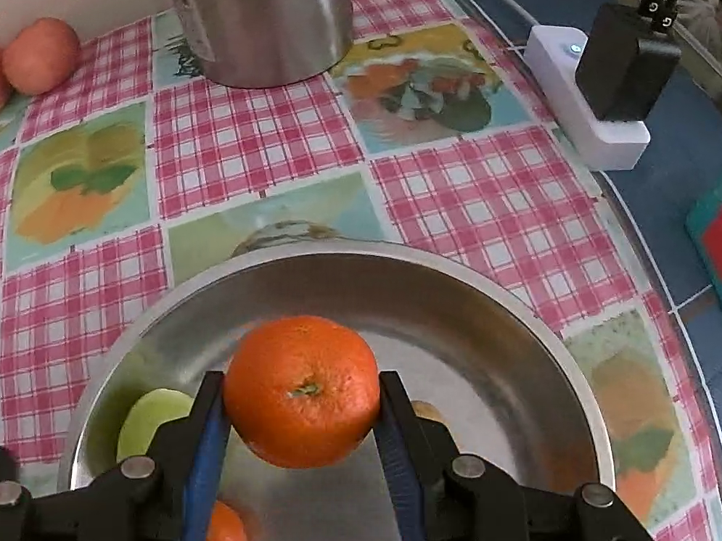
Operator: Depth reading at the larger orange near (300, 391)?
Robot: around 9.6 centimeters
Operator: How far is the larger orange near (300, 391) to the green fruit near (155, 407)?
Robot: around 10.1 centimeters
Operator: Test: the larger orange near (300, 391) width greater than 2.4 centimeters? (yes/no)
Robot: yes
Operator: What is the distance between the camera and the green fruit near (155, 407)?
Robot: around 17.1 centimeters
